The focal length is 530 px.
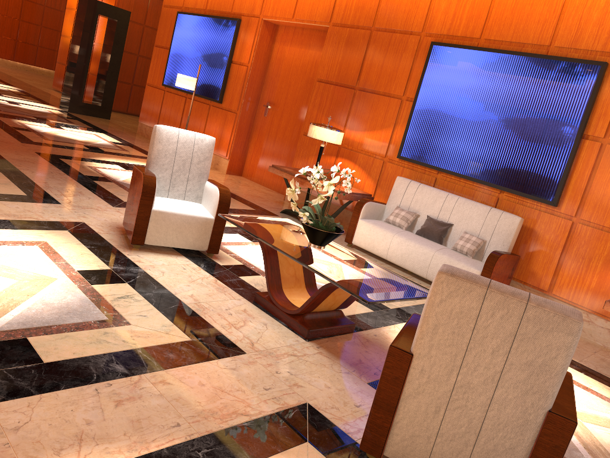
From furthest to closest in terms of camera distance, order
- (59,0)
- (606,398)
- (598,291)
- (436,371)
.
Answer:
1. (59,0)
2. (598,291)
3. (606,398)
4. (436,371)

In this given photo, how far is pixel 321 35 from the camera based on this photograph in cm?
818

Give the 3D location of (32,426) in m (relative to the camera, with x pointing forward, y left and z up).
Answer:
(2.00, 1.03, -0.83)

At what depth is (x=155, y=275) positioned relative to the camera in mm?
3791

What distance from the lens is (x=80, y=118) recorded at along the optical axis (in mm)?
11246

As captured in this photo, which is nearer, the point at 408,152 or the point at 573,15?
the point at 573,15

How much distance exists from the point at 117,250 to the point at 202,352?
1.55 meters

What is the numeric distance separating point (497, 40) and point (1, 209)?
5219 mm

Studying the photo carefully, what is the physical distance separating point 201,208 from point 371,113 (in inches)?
130

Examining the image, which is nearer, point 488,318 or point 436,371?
point 488,318

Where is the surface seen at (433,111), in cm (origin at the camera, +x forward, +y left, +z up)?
(630, -153, 115)

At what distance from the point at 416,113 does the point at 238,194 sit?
9.04ft

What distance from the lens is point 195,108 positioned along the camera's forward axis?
9.77 meters

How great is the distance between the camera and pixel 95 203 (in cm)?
518

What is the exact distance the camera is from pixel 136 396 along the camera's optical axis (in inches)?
92.5

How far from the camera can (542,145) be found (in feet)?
17.8

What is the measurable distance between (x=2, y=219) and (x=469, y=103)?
4.79 meters

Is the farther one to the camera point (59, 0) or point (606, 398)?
point (59, 0)

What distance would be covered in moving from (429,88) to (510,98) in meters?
1.02

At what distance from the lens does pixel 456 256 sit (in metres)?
5.36

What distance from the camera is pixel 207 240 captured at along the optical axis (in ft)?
14.6

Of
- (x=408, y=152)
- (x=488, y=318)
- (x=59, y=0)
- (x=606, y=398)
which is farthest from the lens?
(x=59, y=0)

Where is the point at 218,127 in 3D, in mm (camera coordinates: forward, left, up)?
(9243, 1507, 1398)
